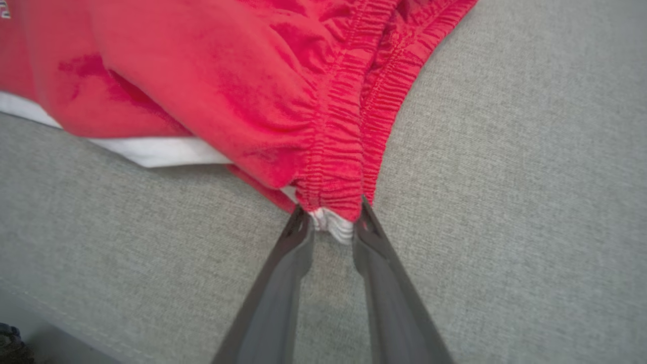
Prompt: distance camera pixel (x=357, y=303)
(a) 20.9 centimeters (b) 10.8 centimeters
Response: (b)

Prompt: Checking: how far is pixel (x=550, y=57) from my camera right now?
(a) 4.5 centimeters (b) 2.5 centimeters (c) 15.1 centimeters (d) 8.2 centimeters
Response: (c)

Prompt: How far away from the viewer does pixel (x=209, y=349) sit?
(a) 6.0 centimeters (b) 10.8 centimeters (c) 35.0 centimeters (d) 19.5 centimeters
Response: (b)

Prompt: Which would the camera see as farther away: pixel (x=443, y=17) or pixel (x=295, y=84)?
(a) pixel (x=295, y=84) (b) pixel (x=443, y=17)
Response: (b)

